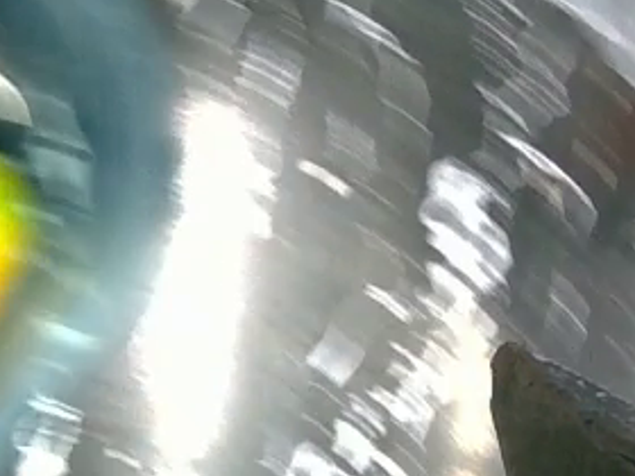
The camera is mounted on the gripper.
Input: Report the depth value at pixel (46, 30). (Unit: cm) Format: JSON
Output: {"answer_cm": 29.9}
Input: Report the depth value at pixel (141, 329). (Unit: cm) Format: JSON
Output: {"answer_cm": 32.8}
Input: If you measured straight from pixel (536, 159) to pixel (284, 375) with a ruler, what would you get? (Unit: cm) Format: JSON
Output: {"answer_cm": 13.3}
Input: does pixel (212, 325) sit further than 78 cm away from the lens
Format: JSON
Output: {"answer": false}
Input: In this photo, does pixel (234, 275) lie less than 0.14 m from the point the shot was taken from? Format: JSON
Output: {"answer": false}
